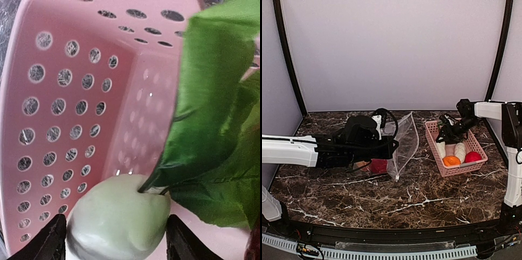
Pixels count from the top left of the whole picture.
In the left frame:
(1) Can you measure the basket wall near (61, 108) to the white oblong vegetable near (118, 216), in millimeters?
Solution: Around 59 millimeters
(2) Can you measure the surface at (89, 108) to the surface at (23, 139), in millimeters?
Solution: Around 42 millimeters
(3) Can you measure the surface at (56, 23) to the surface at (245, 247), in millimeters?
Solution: Around 164 millimeters
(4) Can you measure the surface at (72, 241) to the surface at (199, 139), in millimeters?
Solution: Around 77 millimeters
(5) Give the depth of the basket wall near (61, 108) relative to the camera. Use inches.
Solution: Around 3.5 inches
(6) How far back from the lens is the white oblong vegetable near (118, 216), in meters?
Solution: Around 0.075 meters
